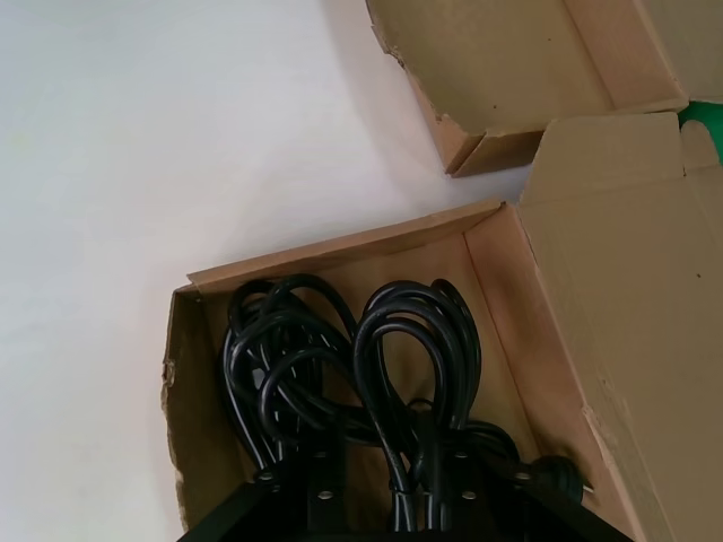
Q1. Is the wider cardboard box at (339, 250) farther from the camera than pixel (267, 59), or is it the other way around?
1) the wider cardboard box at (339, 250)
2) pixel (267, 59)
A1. 2

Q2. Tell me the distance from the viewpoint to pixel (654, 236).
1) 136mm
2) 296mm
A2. 2

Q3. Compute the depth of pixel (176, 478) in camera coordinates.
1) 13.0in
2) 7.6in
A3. 2

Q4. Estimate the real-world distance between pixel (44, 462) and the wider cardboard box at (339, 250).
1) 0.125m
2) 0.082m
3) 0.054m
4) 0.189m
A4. 4

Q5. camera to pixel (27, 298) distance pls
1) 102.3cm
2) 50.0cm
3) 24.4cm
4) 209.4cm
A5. 3

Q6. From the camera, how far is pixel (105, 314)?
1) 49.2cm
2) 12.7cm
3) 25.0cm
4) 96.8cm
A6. 3

